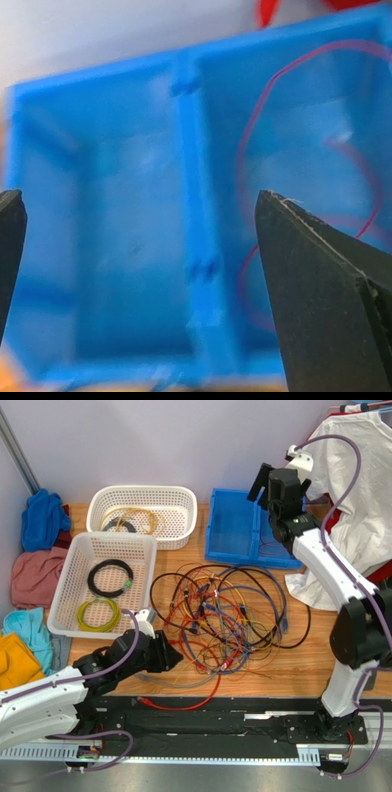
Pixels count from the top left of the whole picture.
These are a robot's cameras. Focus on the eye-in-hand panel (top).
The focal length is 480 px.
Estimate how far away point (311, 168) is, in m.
0.418
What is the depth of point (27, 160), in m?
0.398
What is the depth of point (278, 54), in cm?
36.7
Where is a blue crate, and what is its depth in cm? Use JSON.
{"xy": [101, 79], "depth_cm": 39.0}
